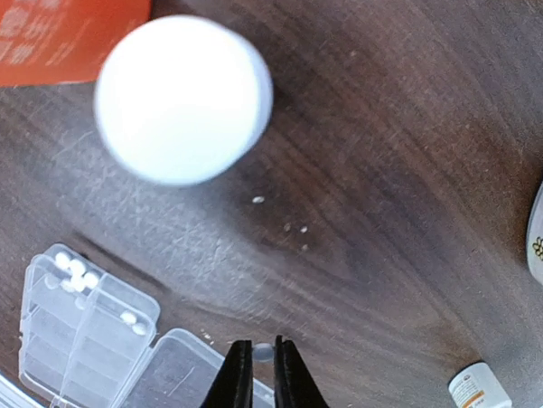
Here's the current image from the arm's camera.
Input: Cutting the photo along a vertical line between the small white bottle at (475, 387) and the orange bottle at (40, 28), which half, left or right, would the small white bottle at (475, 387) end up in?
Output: right
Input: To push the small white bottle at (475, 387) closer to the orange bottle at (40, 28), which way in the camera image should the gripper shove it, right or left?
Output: left
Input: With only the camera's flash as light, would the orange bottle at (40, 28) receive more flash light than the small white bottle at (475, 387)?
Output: yes
